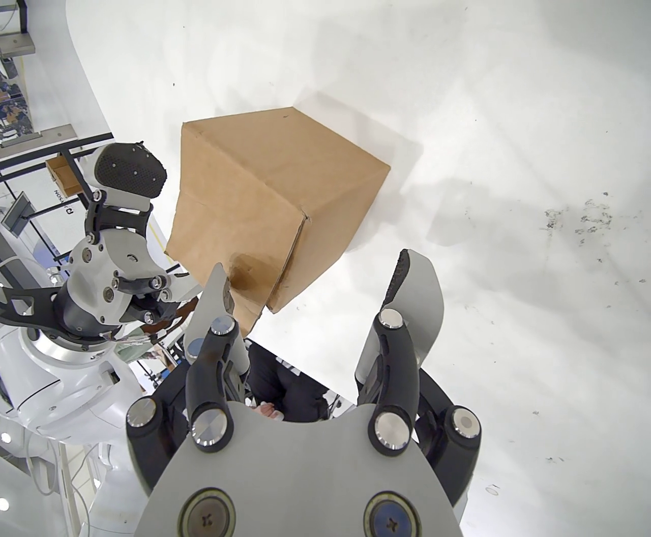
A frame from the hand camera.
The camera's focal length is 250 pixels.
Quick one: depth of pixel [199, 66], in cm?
19.6 cm

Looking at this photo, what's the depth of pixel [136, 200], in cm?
19.9 cm

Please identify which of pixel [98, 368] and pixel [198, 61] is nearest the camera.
pixel [198, 61]

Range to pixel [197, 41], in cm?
18.3 cm

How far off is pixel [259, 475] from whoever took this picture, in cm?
4.9 cm

